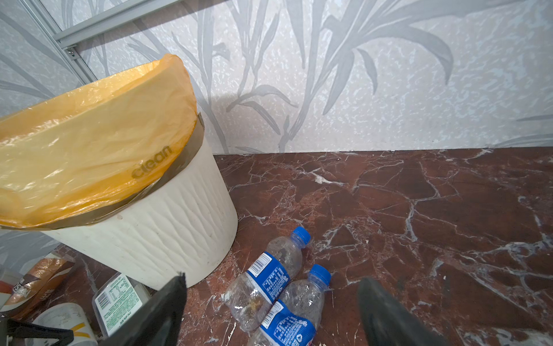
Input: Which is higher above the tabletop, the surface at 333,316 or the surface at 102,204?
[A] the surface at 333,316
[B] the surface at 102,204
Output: [B] the surface at 102,204
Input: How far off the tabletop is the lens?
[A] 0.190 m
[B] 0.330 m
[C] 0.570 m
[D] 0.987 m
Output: [B] 0.330 m
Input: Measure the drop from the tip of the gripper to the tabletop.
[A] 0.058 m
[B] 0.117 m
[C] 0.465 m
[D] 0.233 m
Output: [D] 0.233 m
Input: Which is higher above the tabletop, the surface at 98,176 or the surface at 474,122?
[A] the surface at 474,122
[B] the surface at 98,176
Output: [B] the surface at 98,176
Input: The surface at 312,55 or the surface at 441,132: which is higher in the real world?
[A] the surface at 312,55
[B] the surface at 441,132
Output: [A] the surface at 312,55
